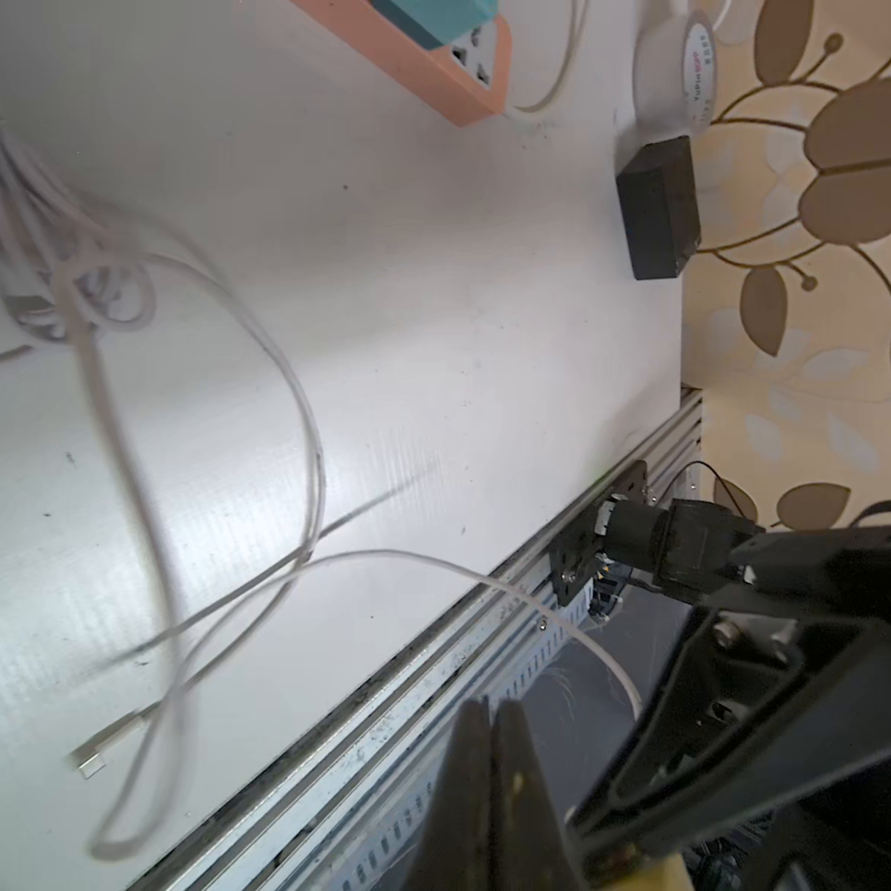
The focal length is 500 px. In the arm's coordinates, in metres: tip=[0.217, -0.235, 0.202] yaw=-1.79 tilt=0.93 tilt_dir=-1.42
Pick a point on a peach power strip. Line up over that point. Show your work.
Peach power strip: pixel (457, 76)
Going straight down, the gripper lands at: (144, 522)
Error right in the picture: about 0.150 m
Error up in the picture: about 0.200 m
Picture right, in the arm's axes = (cos(yaw), sin(yaw)) = (cos(-1.79), sin(-1.79)) = (-0.217, -0.976)
Picture up, in the arm's axes = (-sin(yaw), cos(yaw)) = (0.976, -0.217)
Move = error right * picture right + error up * picture up = 0.150 * (-0.217, -0.976) + 0.200 * (0.976, -0.217) = (0.163, -0.190) m
New position = tip + move = (0.217, -0.235) + (0.163, -0.190) = (0.380, -0.425) m
Distance to move = sqrt(0.163^2 + (-0.190)^2) = 0.250 m
Lined up before the move (within 0.02 m)? 0.250 >= 0.02, so no
